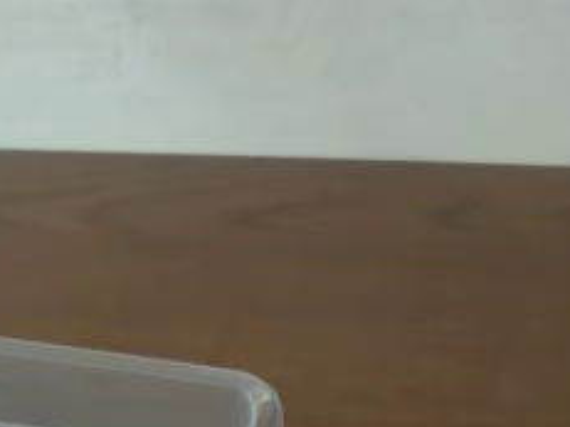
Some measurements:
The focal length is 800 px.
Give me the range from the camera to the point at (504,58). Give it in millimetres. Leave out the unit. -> 570
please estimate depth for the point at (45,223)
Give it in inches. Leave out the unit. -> 21.5
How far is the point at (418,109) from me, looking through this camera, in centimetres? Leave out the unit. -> 59.8
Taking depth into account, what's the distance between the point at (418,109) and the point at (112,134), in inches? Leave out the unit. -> 9.5
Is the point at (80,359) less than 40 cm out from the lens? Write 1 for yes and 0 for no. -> 1
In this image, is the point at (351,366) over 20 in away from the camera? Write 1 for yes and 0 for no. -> 0
